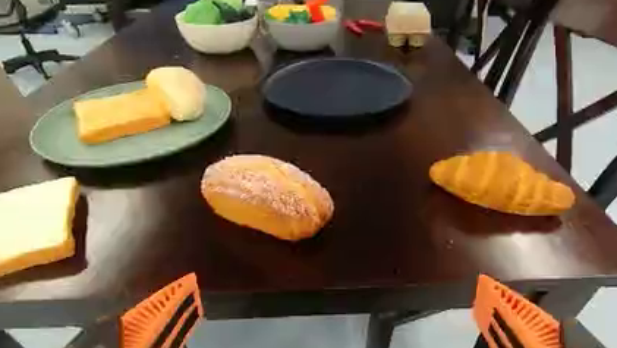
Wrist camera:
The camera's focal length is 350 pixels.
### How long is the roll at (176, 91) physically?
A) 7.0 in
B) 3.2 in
B) 3.2 in

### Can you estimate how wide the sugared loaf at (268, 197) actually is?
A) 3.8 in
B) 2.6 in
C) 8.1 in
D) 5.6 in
B) 2.6 in

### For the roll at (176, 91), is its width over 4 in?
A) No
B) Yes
A) No

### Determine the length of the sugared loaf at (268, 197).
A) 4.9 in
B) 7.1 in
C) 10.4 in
A) 4.9 in

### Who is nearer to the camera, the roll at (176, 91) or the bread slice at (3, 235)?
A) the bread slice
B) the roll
A) the bread slice

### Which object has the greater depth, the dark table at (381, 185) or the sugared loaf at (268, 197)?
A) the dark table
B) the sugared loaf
A) the dark table

